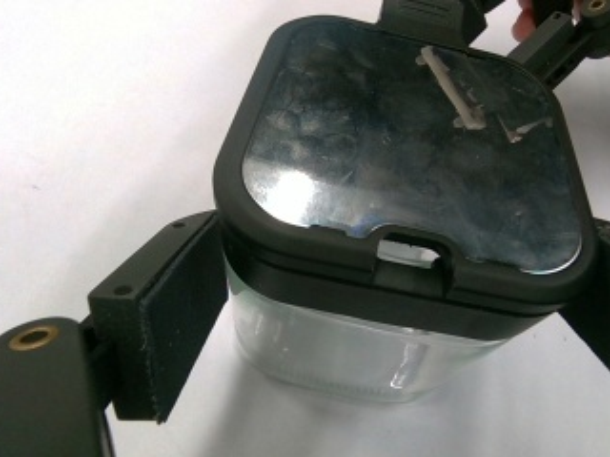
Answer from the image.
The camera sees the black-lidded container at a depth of 6.5 centimeters.
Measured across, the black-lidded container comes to 6.3 centimeters.
